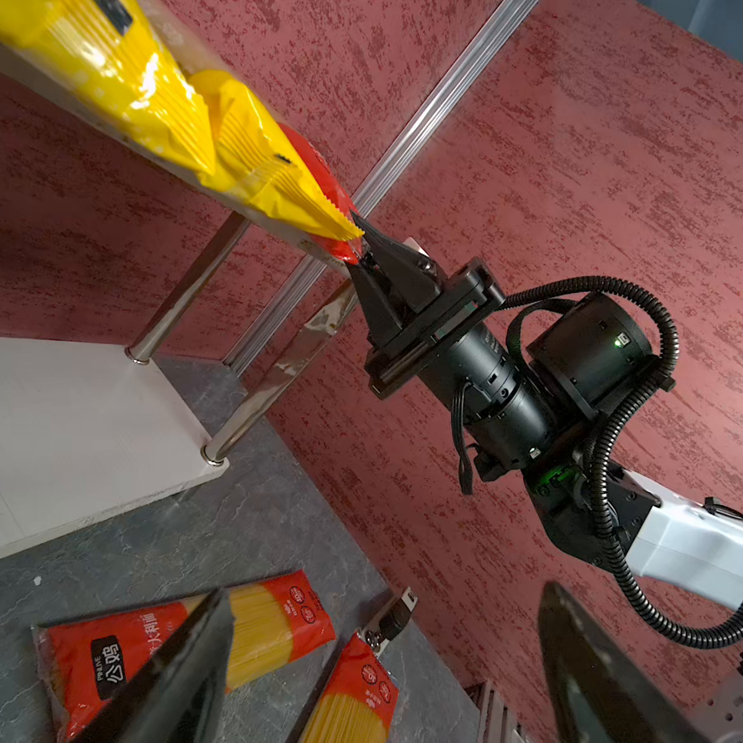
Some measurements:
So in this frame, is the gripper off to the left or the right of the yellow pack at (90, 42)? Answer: Right
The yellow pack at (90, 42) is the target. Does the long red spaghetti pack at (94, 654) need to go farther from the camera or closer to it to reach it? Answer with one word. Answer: Closer
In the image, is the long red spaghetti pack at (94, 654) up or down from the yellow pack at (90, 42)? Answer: Down
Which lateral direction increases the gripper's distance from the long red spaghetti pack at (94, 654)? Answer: Right
